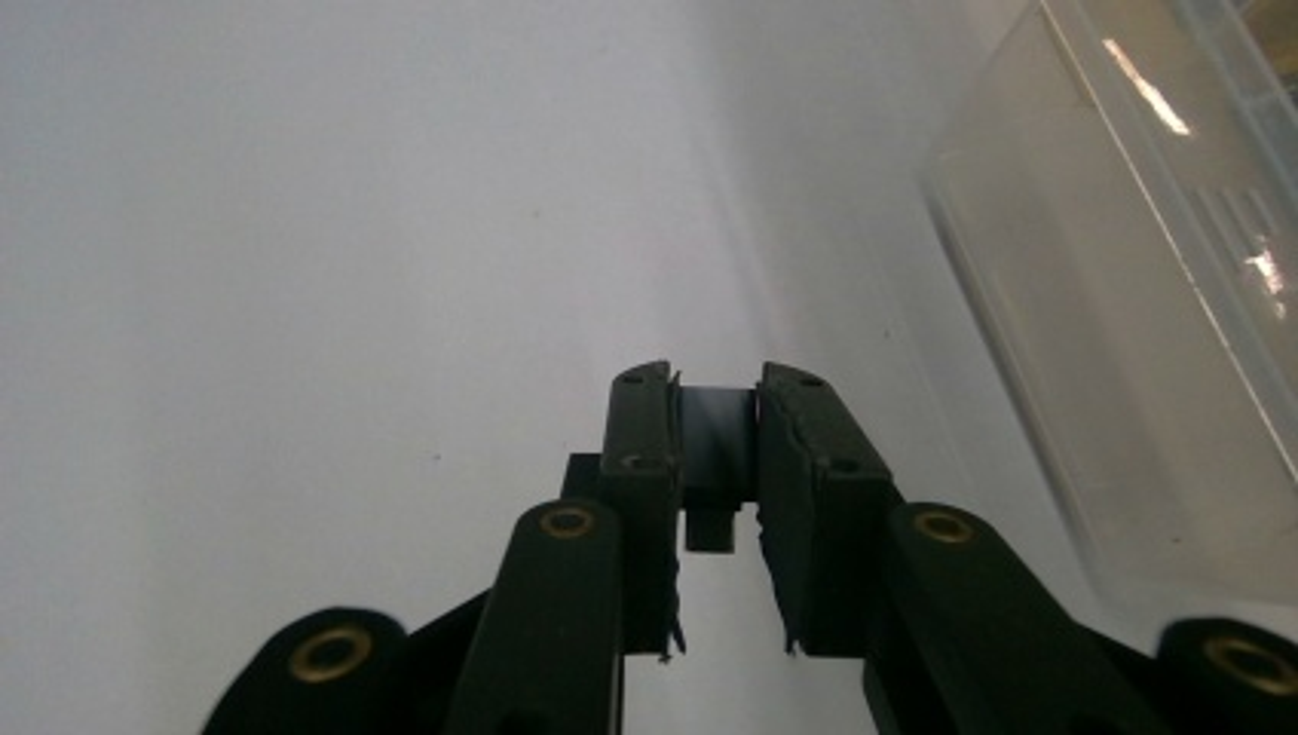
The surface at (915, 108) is 0.0 inches above the tabletop.
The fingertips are 2.6 inches off the tabletop.
